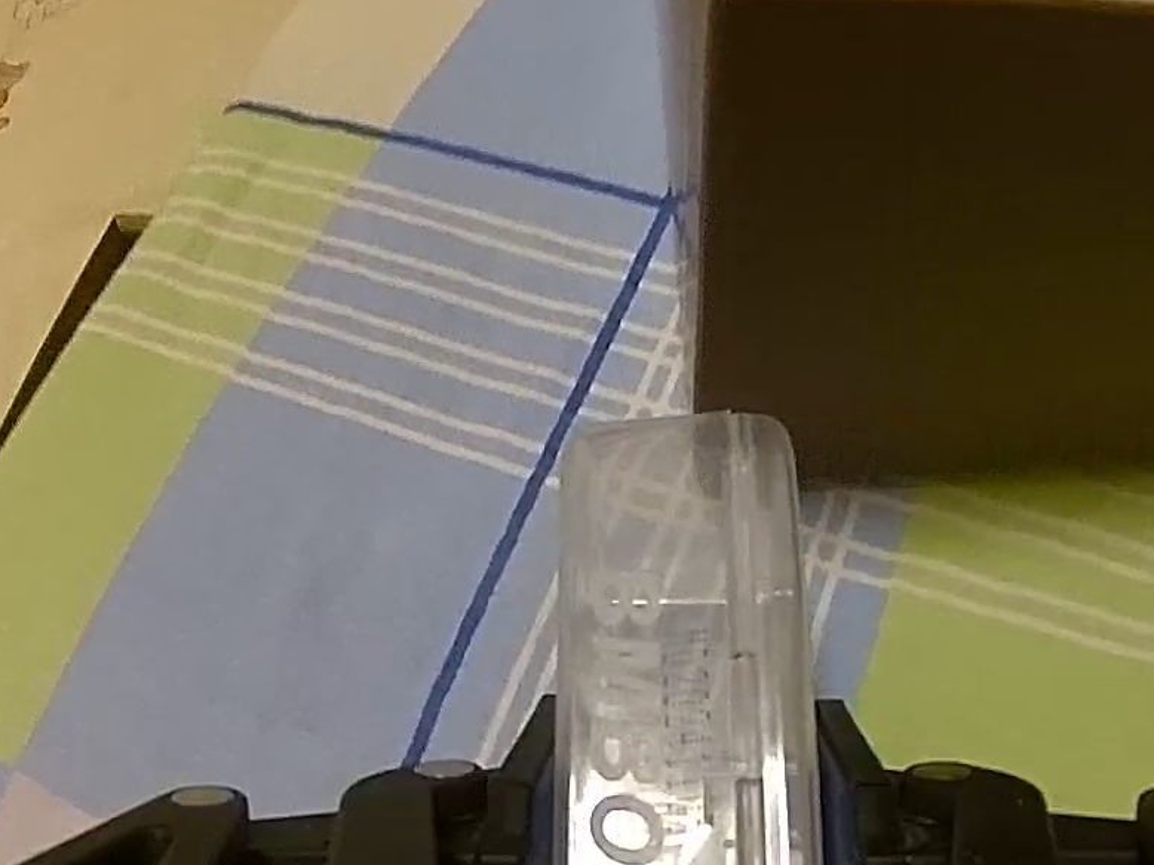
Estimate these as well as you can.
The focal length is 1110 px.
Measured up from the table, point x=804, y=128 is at 9.9 centimetres.
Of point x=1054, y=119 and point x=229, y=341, point x=1054, y=119 is higher.
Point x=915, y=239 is 7.7 centimetres above the table.
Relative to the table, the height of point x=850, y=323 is 5.7 centimetres.
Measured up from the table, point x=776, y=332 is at 5.5 centimetres.
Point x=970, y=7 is 11.9 centimetres above the table.
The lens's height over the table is 19.4 centimetres.
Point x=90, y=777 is 0.0 centimetres above the table.
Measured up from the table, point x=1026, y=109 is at 10.3 centimetres.
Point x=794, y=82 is 10.7 centimetres above the table.
